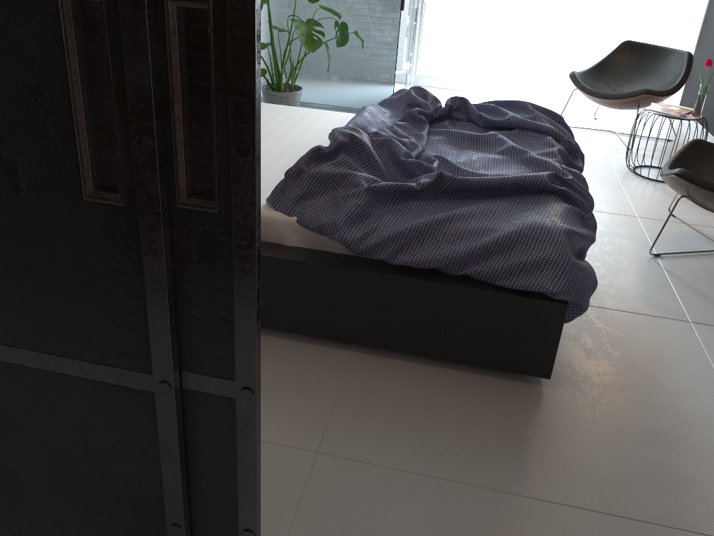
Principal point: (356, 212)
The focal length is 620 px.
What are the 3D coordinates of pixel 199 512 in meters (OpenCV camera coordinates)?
(-0.28, 0.54, 1.11)

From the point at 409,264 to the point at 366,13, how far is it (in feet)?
10.8

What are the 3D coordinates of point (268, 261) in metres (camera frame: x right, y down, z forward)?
(-0.30, 0.17, 2.13)

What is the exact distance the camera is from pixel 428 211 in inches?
86.3

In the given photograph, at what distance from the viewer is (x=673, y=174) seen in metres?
2.89

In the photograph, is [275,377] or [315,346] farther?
[315,346]

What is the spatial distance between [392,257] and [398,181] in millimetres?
456

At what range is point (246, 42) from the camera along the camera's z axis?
0.74m

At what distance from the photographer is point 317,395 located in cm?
199

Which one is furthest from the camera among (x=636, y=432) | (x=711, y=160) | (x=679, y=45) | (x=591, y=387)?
(x=679, y=45)

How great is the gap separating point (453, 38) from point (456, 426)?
15.6 feet

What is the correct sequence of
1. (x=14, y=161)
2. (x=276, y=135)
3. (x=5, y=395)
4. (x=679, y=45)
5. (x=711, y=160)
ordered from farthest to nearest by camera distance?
1. (x=679, y=45)
2. (x=711, y=160)
3. (x=276, y=135)
4. (x=5, y=395)
5. (x=14, y=161)

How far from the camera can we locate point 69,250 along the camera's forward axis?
0.90 m

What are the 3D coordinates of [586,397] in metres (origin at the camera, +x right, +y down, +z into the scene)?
(0.77, 0.62, 2.06)

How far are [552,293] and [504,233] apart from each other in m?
0.24

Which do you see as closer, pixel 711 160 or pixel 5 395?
pixel 5 395

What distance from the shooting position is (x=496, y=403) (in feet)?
6.59

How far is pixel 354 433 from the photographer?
6.06 ft

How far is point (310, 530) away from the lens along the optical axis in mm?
1540

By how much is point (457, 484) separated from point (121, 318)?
1.15 metres

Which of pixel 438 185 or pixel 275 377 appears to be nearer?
pixel 275 377

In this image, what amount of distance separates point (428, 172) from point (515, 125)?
0.68 meters

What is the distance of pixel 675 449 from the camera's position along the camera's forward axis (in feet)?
6.14
